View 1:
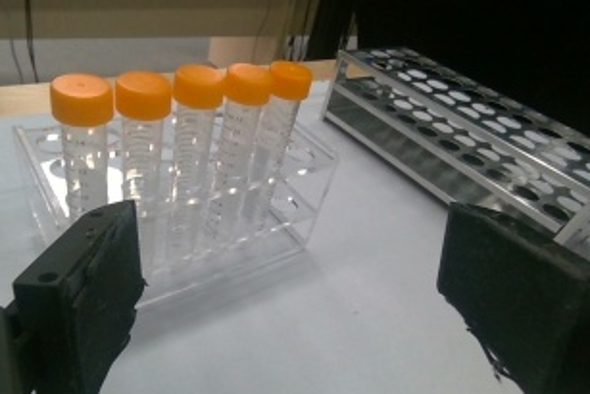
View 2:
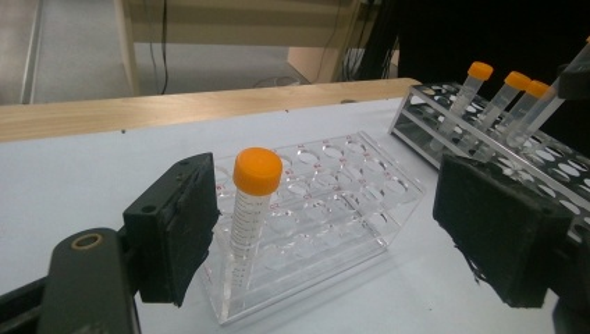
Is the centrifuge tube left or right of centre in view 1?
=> left
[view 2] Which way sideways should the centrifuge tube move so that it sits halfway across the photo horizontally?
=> left
